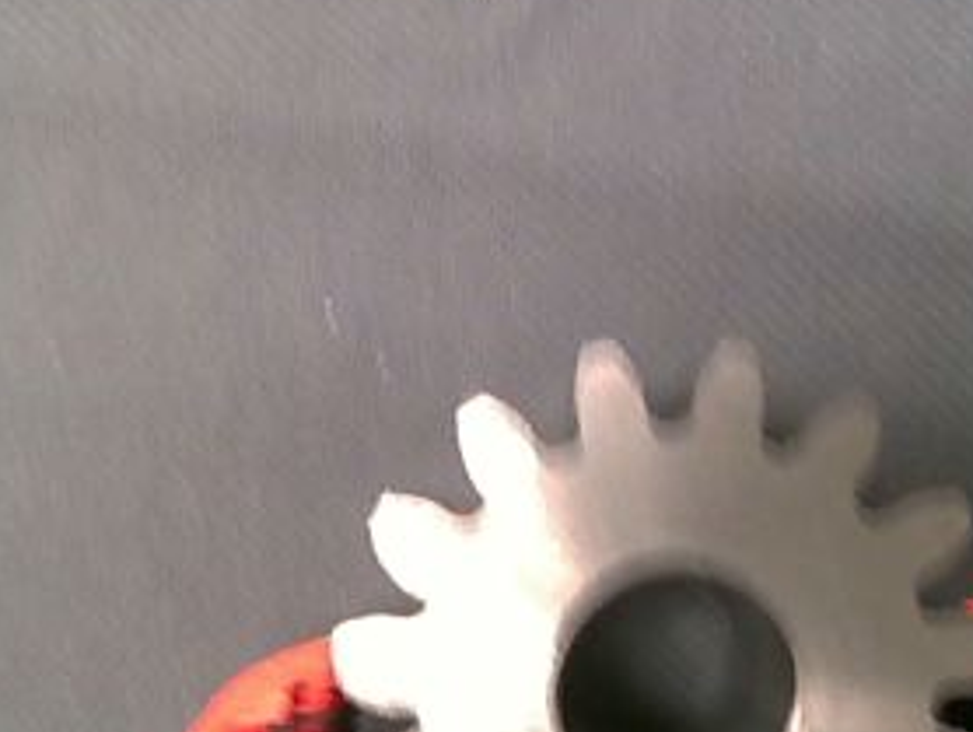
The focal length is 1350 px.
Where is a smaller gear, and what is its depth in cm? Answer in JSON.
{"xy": [519, 705], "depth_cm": 7.9}
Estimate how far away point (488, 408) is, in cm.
8.4
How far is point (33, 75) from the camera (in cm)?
10.9
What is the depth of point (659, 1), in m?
0.111
